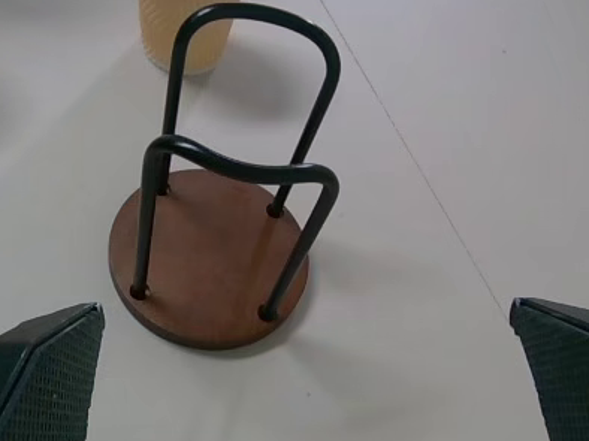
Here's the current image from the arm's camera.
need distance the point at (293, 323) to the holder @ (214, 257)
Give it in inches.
Approximately 2.1in.
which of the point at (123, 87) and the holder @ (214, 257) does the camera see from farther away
The point at (123, 87).
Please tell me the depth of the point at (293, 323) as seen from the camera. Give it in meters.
Approximately 0.307m.
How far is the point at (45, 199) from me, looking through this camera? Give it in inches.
Approximately 11.9in.
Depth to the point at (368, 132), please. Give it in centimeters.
Approximately 40.8cm.
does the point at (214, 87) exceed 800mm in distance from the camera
No.
